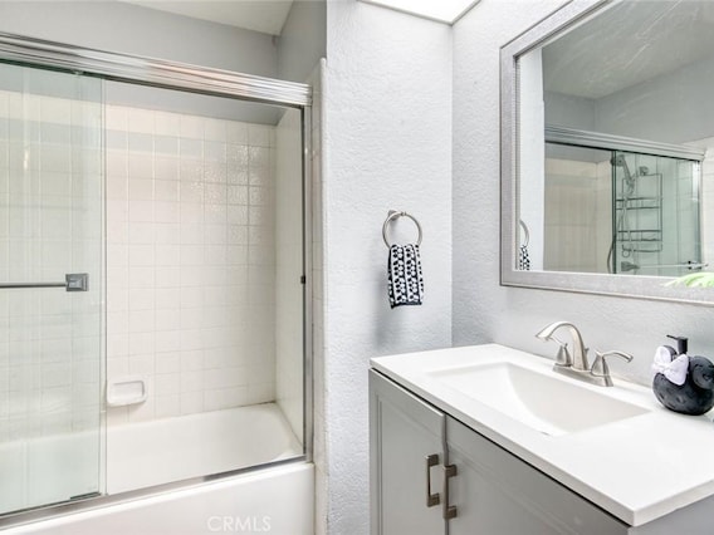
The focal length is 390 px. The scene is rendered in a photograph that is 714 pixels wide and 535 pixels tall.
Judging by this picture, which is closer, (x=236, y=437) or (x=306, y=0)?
(x=306, y=0)

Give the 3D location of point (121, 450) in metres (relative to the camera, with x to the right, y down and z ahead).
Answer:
(-1.22, 0.95, 2.06)

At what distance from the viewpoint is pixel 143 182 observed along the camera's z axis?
85.7 inches

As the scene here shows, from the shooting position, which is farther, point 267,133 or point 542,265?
point 267,133

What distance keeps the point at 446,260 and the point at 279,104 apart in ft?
3.09

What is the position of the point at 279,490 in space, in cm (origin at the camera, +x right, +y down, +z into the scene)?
(-31, 90, 157)

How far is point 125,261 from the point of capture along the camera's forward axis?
7.09ft

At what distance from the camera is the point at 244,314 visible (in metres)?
2.40

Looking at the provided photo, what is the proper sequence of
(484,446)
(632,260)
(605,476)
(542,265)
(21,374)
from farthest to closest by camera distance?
(21,374)
(542,265)
(632,260)
(484,446)
(605,476)

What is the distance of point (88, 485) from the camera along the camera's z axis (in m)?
1.43

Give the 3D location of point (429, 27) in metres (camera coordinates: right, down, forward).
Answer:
(0.31, -1.02, 1.62)

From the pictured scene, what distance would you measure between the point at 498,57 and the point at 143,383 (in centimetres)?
234

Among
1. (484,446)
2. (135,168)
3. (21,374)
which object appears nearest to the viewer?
(484,446)

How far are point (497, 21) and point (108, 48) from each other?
192 centimetres

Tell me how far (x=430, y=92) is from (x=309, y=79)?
51cm

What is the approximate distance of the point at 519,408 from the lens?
3.52ft

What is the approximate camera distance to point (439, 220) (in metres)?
1.63

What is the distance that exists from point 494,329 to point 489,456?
0.75m

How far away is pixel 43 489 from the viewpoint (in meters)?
1.40

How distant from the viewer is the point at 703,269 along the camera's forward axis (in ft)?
2.69

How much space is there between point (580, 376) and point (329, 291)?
33.9 inches

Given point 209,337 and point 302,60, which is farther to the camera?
point 209,337

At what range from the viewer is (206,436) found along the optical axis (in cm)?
223
